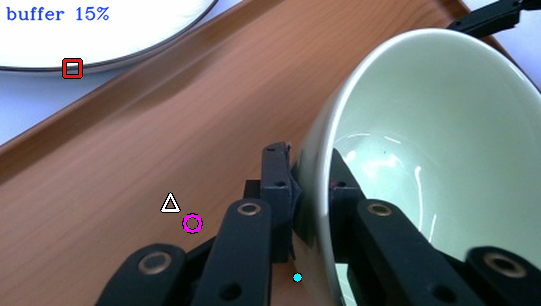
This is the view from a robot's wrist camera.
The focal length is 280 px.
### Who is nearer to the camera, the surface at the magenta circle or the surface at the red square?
The surface at the red square.

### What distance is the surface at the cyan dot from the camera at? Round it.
0.14 meters.

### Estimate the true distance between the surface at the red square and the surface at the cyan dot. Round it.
0.14 meters.

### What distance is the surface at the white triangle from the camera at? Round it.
0.13 meters.

